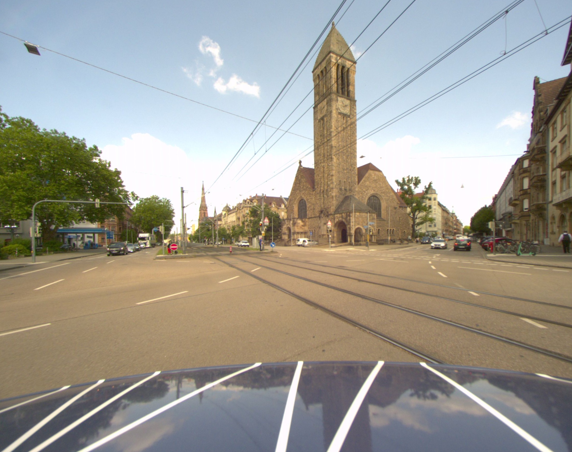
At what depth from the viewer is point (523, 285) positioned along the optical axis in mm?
8351

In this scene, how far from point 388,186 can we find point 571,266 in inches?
1957

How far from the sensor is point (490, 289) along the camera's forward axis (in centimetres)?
765

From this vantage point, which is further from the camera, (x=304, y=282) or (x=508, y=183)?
(x=508, y=183)

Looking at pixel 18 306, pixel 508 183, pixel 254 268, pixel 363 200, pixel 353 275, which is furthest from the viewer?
pixel 508 183

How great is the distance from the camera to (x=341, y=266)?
1509cm

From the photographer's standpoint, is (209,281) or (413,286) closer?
(413,286)

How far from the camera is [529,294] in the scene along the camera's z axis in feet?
22.8

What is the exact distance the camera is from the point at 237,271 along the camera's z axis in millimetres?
12506

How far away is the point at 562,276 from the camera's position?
1061 cm

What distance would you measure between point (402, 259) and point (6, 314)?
21508 millimetres

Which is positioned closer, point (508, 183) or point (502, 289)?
point (502, 289)

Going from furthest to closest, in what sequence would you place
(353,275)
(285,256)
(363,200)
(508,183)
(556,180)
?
1. (508,183)
2. (363,200)
3. (556,180)
4. (285,256)
5. (353,275)

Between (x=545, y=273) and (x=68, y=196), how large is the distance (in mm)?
52583

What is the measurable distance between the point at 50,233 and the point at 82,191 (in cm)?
1022

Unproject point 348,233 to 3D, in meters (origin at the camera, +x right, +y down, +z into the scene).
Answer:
(12.44, 1.48, 45.80)

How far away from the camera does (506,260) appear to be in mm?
18214

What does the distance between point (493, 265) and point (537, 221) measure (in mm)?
28529

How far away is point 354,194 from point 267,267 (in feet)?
144

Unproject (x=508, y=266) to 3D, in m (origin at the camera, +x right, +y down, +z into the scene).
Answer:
(14.63, 2.63, 14.57)

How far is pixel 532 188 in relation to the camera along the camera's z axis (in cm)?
3084

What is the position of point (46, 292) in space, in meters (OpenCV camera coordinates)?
(-8.66, 2.44, 9.11)

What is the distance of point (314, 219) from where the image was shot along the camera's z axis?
59837 millimetres
